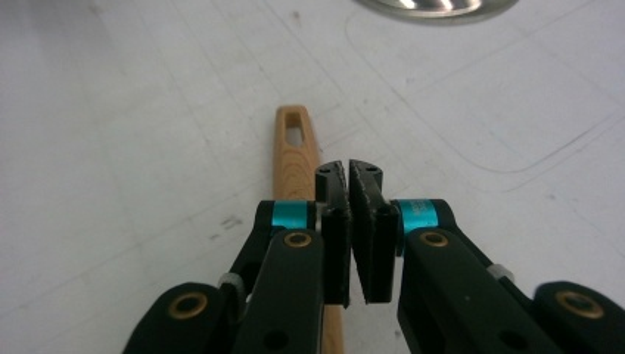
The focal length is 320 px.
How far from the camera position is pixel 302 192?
121mm

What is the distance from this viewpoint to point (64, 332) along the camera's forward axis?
0.413 ft

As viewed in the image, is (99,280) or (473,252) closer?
(473,252)

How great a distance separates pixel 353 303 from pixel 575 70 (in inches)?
7.37

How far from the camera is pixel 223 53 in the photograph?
197 mm

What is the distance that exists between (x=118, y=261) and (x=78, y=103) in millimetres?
101

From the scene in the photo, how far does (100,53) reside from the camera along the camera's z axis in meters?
0.20

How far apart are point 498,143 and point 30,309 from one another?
0.738 feet

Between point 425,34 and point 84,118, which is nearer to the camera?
point 84,118

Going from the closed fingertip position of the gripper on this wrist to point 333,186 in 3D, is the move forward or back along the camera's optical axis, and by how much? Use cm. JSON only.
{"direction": "back", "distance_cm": 2.6}

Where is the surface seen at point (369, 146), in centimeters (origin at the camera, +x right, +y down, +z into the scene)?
(2.9, -1.5, 16.4)

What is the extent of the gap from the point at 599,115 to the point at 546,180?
0.06m

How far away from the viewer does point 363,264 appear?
0.262 ft

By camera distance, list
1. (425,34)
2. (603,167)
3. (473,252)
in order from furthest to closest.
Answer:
(425,34) → (603,167) → (473,252)

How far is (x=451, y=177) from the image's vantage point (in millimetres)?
155

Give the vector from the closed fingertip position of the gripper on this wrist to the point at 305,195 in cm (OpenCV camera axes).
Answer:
(-1.1, 0.0, 0.7)

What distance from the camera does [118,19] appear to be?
0.700ft

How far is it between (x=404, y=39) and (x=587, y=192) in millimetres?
129

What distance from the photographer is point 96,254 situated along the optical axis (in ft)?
0.46

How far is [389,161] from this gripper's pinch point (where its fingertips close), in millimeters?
57

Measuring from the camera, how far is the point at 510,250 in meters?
0.14

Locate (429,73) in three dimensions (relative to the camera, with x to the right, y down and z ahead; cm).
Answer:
(6.9, -6.1, 18.7)

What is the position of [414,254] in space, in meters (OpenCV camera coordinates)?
(0.021, 0.016, 0.064)

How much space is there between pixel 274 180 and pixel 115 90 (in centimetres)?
11.8

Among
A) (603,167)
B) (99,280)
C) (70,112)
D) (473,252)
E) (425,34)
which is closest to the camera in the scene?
(473,252)

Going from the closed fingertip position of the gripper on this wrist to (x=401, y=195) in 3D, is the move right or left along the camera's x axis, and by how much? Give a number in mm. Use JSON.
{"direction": "right", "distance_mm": 33}

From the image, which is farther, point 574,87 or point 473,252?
point 574,87
